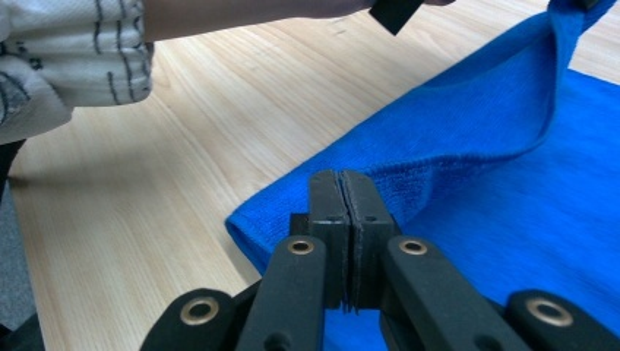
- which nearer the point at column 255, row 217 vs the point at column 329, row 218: The point at column 329, row 218.
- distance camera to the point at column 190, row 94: 26.8cm.
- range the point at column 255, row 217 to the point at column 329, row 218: 9.7cm.
